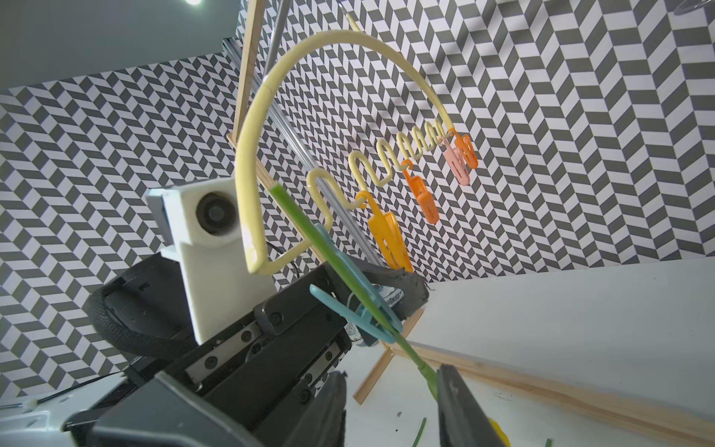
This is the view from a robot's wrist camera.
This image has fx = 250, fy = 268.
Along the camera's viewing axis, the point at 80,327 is 583 mm out.
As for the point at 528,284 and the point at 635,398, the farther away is the point at 528,284.
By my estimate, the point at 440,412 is 87 mm from the camera.
